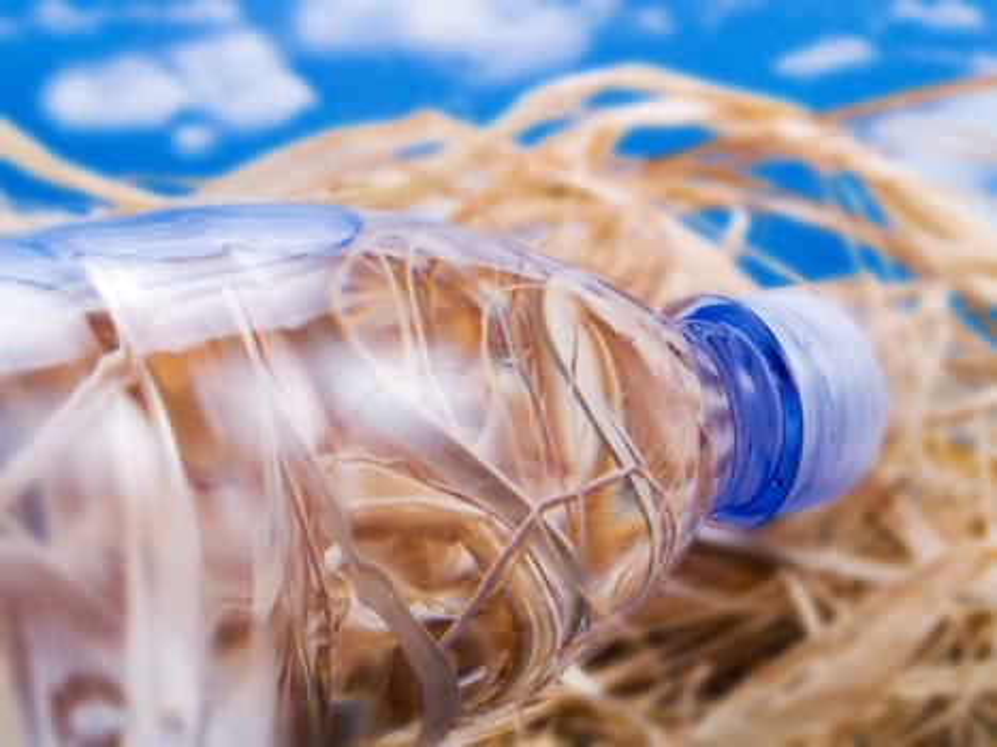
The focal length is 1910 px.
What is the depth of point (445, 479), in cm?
24.6
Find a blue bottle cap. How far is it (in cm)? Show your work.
Position in the image: (827, 391)
Edges: (805, 293), (846, 489)
Size in the image = √((846 - 805)² + (489 - 293)²) = 200 px
Physical size ≈ 2.8 cm
Distance from the camera = focal length · physical size / size in the image = 1910 · 2.8 / 200 = 26.7 cm
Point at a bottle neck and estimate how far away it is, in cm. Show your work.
Position in the image: (746, 410)
Edges: (722, 299), (765, 519)
Size in the image = √((765 - 722)² + (519 - 299)²) = 224 px
Physical size ≈ 3.2 cm
Distance from the camera = focal length · physical size / size in the image = 1910 · 3.2 / 224 = 27.3 cm
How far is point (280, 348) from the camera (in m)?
0.247
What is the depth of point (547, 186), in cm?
37.1
